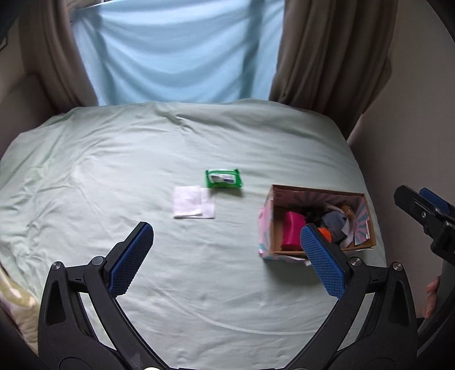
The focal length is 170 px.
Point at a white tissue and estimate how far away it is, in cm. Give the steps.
Location: (193, 202)
Edge pixels: (173, 201), (214, 202)
Span in pixels = sqrt((214 - 173)^2 + (202 - 201)^2) = 41 px
Real span: about 11.9 cm
Depth = focal length * real span / span in pixels = 170 * 11.9 / 41 = 49.3 cm
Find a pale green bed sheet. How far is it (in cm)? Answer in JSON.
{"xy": [142, 148], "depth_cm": 60.7}
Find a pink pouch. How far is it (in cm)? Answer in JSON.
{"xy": [293, 230], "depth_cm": 40.3}
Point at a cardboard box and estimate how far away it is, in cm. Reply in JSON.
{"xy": [370, 228], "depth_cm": 33.3}
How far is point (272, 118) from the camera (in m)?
0.685
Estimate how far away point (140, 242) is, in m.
0.089
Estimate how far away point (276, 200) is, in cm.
45.0
